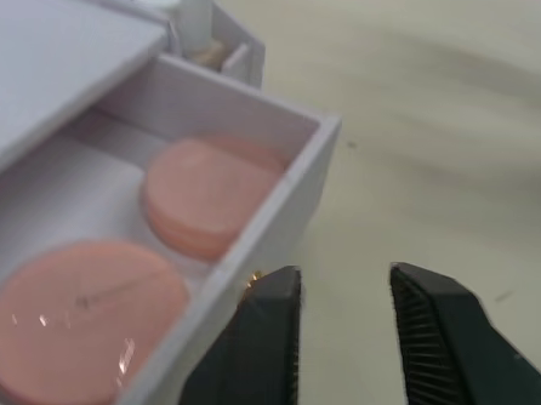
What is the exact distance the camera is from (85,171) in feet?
0.65

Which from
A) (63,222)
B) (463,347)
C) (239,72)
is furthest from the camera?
(239,72)

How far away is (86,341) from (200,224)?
0.06 m

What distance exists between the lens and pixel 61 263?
0.486 feet

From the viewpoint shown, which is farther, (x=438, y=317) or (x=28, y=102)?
(x=28, y=102)

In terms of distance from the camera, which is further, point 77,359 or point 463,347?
point 77,359

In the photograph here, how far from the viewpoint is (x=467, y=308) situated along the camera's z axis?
0.237 ft

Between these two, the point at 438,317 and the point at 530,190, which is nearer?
the point at 438,317

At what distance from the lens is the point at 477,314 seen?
0.232 feet

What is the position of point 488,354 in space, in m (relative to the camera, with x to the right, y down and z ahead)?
(0.030, 0.021, 0.063)

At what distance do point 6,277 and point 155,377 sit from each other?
3.09 inches

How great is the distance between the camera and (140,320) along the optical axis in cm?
13.7

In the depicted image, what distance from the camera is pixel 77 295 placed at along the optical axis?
141 mm

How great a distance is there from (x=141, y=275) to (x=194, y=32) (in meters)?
0.17

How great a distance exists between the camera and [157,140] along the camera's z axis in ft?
0.72

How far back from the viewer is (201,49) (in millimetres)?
287

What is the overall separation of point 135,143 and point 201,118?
32 millimetres

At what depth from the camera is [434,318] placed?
0.07 m

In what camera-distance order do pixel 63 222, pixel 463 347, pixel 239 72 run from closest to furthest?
pixel 463 347, pixel 63 222, pixel 239 72

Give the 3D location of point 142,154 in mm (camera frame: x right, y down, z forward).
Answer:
(-55, -21, 212)

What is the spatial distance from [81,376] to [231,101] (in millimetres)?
121

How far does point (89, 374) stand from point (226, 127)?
11.7cm

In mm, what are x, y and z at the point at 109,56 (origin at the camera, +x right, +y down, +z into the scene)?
(-59, -54, 183)
